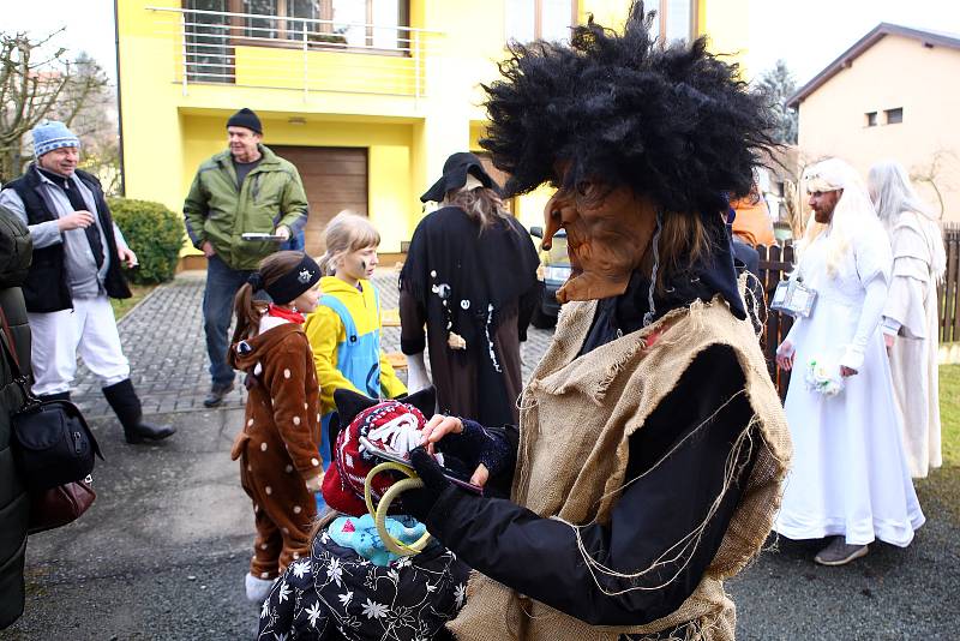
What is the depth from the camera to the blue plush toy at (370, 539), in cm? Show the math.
Opposite edges: (327, 527), (425, 534)
Physical size across the line of sight ≈ 22.7 cm
Size in pixels = √((425 − 327)² + (534 − 527)²) = 98 px
Focal length ≈ 790 px
Distance = focal length × physical size ÷ size in pixels = 790 × 22.7 ÷ 98 = 183.0 cm
